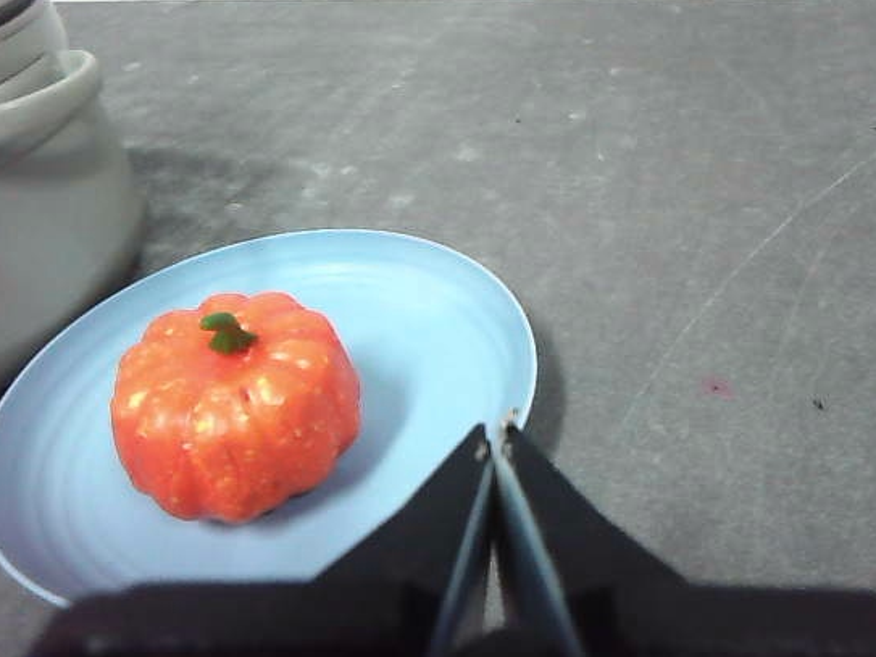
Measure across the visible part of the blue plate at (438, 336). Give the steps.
True size ≈ 19.6 cm
Edges: (18, 579), (458, 253)
Size in the image = √((458 - 18)² + (579 - 253)²) = 548 px
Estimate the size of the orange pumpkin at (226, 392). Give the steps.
True size ≈ 7.3 cm
Edges: (184, 311), (282, 500)
Size in the image = √((282 - 184)² + (500 - 311)²) = 213 px
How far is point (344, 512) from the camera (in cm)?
24.8
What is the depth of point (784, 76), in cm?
50.9
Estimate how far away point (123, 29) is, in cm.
72.0
